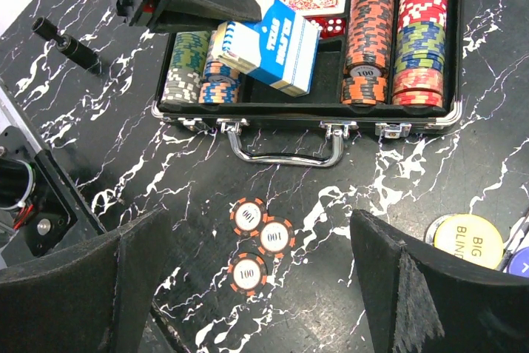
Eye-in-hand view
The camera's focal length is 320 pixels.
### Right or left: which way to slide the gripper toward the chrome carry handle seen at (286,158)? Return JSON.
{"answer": "right"}

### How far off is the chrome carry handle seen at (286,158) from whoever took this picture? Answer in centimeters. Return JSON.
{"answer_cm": 31.6}

